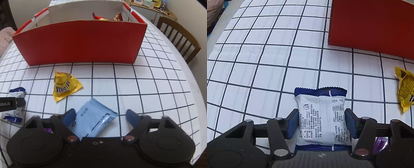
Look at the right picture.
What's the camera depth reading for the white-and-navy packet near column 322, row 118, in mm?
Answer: 149 millimetres.
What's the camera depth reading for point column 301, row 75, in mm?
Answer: 191 millimetres.
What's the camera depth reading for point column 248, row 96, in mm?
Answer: 182 millimetres.
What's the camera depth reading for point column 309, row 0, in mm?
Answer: 263 millimetres.
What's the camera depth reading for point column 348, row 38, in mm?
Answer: 187 millimetres.
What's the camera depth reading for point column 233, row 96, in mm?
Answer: 182 millimetres.
